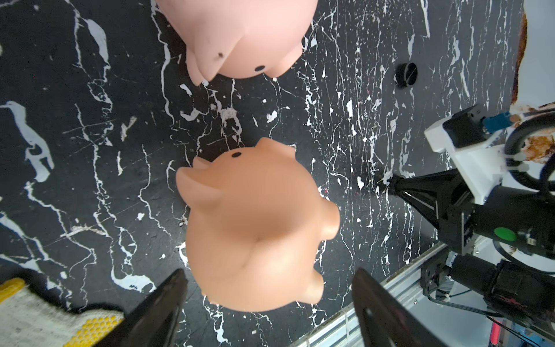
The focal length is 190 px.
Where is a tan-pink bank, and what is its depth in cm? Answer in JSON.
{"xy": [263, 218], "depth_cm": 11.3}
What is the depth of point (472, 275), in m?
0.382
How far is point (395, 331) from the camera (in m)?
0.066
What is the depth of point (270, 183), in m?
0.119
